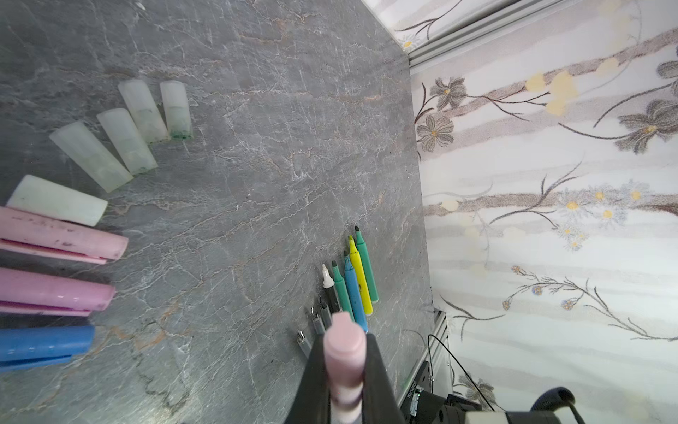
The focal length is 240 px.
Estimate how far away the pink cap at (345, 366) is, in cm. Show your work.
Physical size ≈ 1.2 cm
Opposite edges: (326, 366), (364, 366)
Size in pixels = 364 − 326 = 38 px
Distance from the camera = focal length × physical size ÷ size in pixels = 240 × 1.2 ÷ 38 = 7.6 cm
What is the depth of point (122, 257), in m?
0.148
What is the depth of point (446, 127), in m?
0.684
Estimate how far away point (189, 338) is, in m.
0.175
